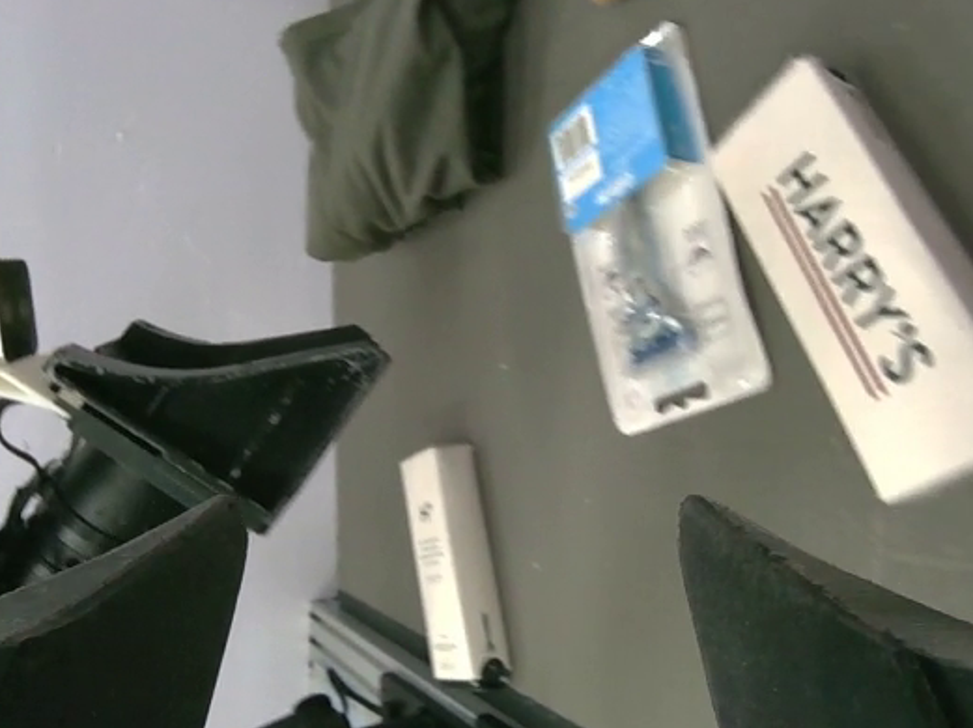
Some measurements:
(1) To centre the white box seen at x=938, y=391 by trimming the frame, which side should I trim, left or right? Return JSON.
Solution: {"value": "left"}
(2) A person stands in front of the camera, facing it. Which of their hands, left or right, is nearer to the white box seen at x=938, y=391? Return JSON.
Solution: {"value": "left"}
